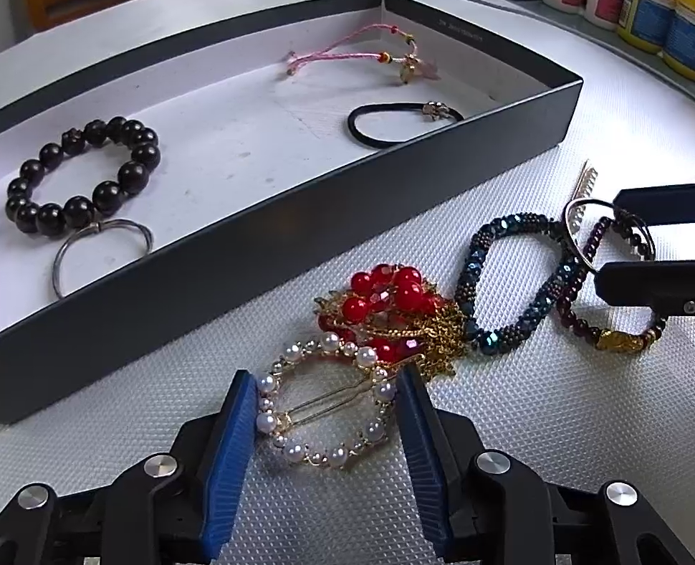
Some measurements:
[request] is the surface at (82, 134) behind the surface at (611, 323) depth-wise
(A) No
(B) Yes
[reply] (B)
[request] Is the separation between the surface at (231, 485) and the camera under 5.4 cm?
(A) No
(B) Yes
[reply] (A)
[request] In this image, which is closer: the surface at (577, 332) or the surface at (533, 515)?
(A) the surface at (577, 332)
(B) the surface at (533, 515)
[reply] (B)
[request] Estimate how far from the lens the surface at (20, 78) is.
(A) 30 cm
(B) 46 cm
[reply] (A)
[request] From this vantage point, how far off is the surface at (533, 535)?
(A) 29 cm
(B) 10 cm
(C) 6 cm
(D) 17 cm
[reply] (C)
[request] I need the actual distance from the surface at (231, 485) to the surface at (577, 332), not the on-screen one.
(A) 31 cm
(B) 20 cm
(C) 12 cm
[reply] (C)
